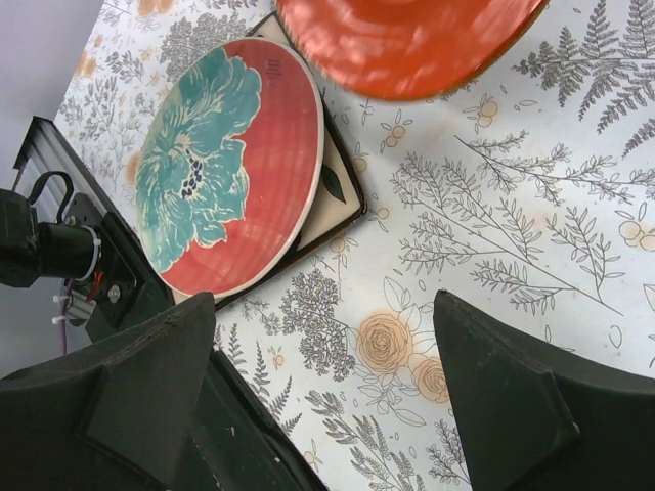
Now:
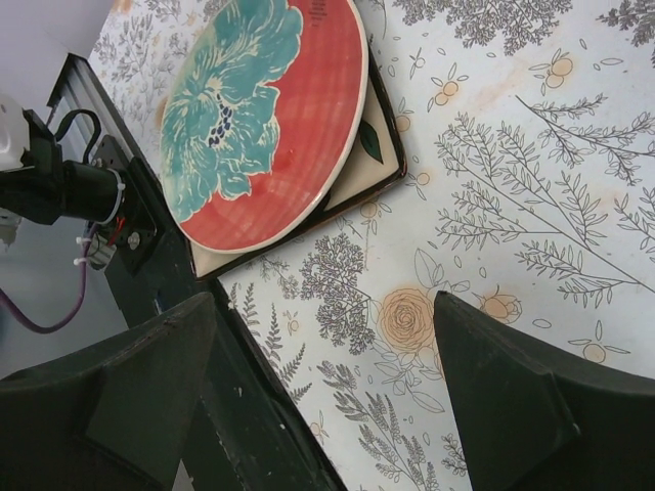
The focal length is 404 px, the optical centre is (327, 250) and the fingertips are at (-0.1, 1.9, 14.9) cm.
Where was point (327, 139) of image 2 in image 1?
[293, 184]
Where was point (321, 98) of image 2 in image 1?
[284, 148]
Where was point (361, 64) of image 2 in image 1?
[317, 117]
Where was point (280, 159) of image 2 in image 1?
[252, 205]
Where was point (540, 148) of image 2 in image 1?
[480, 179]
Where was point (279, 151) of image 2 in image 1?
[250, 199]
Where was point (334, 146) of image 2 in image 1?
[300, 191]
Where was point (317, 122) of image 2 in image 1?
[283, 169]
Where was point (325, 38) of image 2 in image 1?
[283, 94]
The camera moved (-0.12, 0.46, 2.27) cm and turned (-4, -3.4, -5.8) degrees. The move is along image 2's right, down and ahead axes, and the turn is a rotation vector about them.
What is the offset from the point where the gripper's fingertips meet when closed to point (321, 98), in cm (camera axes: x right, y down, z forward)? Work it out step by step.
Same point in image 1: (284, 148)
Lens distortion: small
Corrected for the turn = (284, 148) rotated by (4, 3.4, 5.8) degrees = (320, 115)
Disparity in y = 115 - 98 = 17 px
Pixels from centre = 115 - 250 = -135 px
Depth = (focal length * move down - pixels from centre * move ahead) / disparity = (404 * 0.46 - (-135) * 2.27) / 17 = (185.84 - (-306.45)) / 17 = 492.29 / 17 = 29.0 cm
Right of the camera = (x - centre x) * depth / focal length = (321 - 327) * 29.0 / 404 = -0.4 cm
Down from the camera = (y - centre y) * depth / focal length = (98 - 250) * 29.0 / 404 = -10.9 cm
Offset = (right, down, depth) - fingertips = (-0.4, -10.9, 29.0) - (-0.1, 1.9, 14.9) = (-0.3, -12.8, 14.1) cm
Between the fingers? no
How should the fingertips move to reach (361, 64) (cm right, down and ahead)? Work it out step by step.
Same point in image 1: (317, 117)
Lens distortion: small
Corrected for the turn = (317, 117) rotated by (4, 3.4, 5.8) degrees = (356, 86)
Disparity in y = 86 - 64 = 22 px
Pixels from centre = 86 - 250 = -164 px
Depth = (focal length * move down - pixels from centre * move ahead) / disparity = (404 * 0.46 - (-164) * 2.27) / 22 = (185.84 - (-372.28)) / 22 = 558.12 / 22 = 25.4 cm
Right of the camera = (x - centre x) * depth / focal length = (361 - 327) * 25.4 / 404 = 2.1 cm
Down from the camera = (y - centre y) * depth / focal length = (64 - 250) * 25.4 / 404 = -11.7 cm
Offset = (right, down, depth) - fingertips = (2.1, -11.7, 25.4) - (-0.1, 1.9, 14.9) = (2.2, -13.6, 10.5) cm
Between the fingers? no
